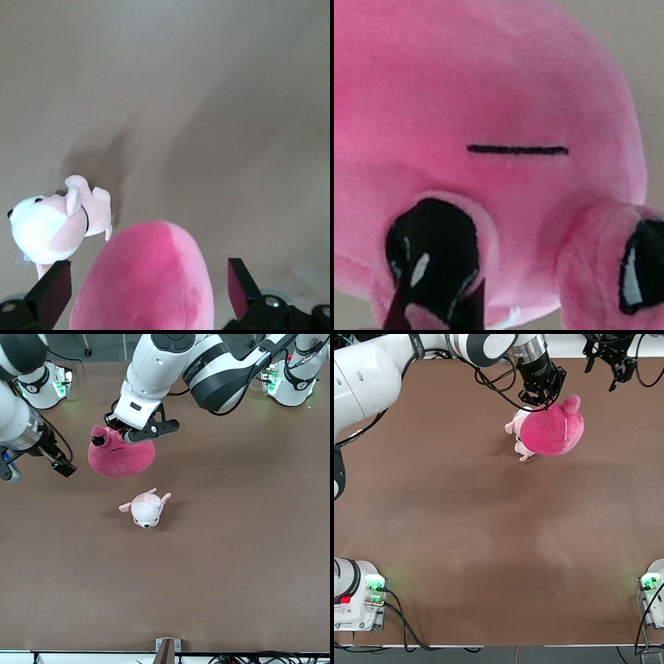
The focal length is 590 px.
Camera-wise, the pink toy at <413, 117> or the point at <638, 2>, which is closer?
the pink toy at <413, 117>
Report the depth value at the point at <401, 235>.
15.6 centimeters
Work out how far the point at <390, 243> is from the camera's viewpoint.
15.5 centimeters
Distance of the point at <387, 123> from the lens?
18.0 centimeters
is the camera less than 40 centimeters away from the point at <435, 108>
yes
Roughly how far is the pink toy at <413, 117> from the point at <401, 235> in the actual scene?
4.1 centimeters
